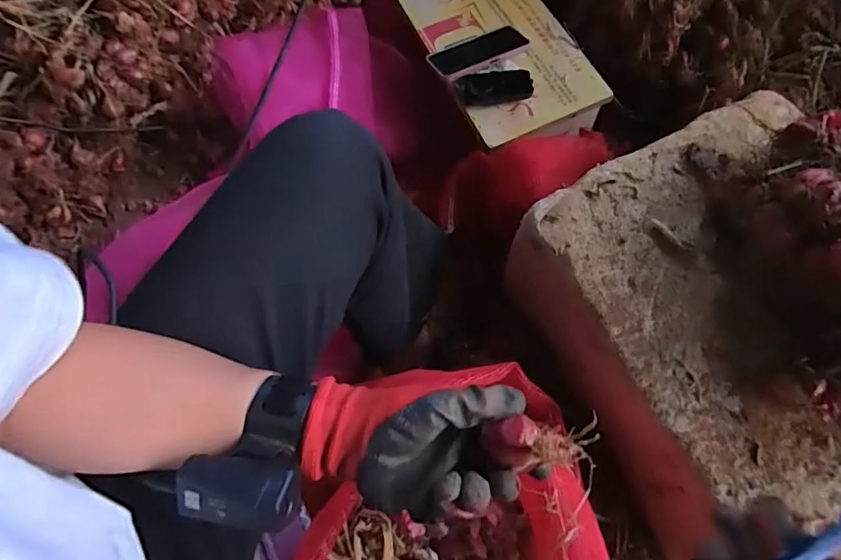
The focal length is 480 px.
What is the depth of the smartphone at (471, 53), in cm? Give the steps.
Edge pixels: (433, 69), (524, 36)
Real size across the view ~ 16.1 cm
Apparent size = sqrt((524 - 433)**2 + (69 - 36)**2) = 97 px
Depth = focal length * real size / apparent size = 480 * 16.1 / 97 = 79.7 cm
